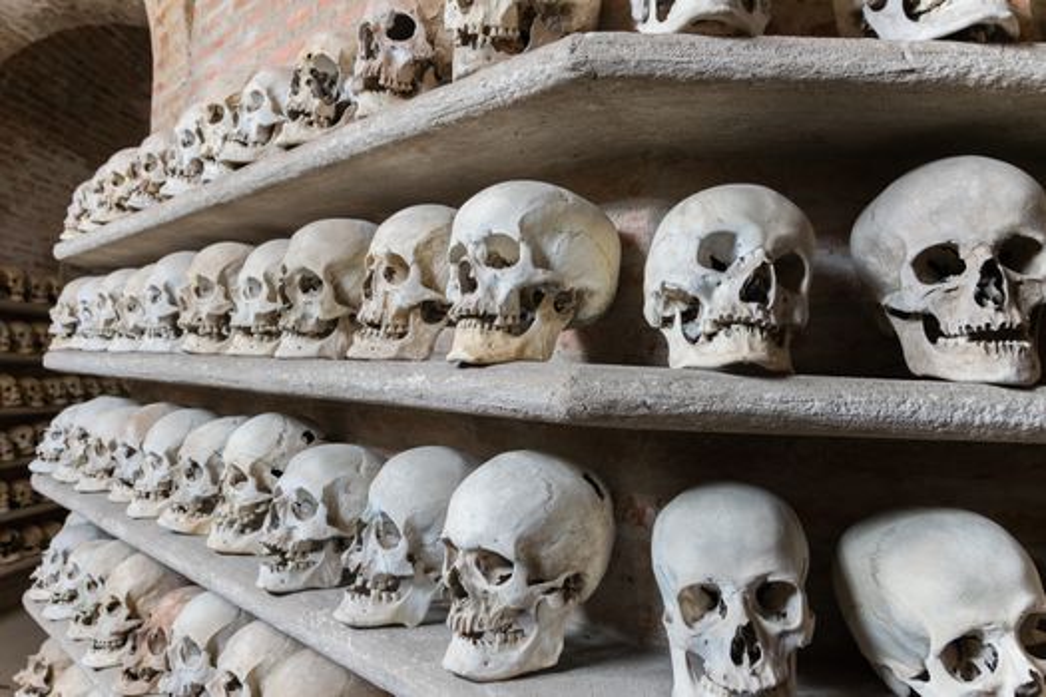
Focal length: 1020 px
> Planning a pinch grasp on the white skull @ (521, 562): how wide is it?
The white skull @ (521, 562): about 13.9 centimetres.
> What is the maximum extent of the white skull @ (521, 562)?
Maybe 20.0 centimetres.
